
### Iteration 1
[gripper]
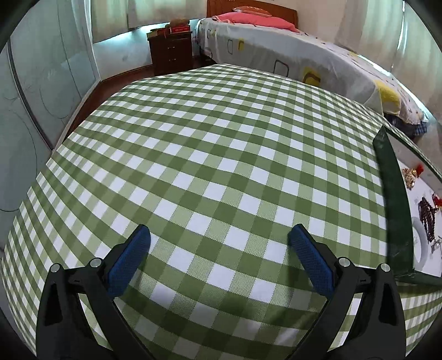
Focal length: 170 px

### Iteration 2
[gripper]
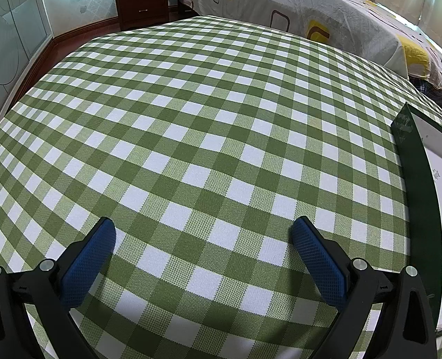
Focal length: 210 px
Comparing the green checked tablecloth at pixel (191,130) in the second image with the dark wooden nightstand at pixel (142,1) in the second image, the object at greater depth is the dark wooden nightstand.
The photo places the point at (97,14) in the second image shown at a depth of 53.6 inches.
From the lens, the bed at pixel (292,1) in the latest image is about 17.9 inches away.
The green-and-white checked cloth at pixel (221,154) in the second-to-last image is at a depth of 6.2 inches.
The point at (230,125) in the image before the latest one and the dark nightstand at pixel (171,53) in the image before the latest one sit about 73.0 inches from each other.
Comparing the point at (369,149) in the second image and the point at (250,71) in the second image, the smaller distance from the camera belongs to the point at (369,149) in the second image.
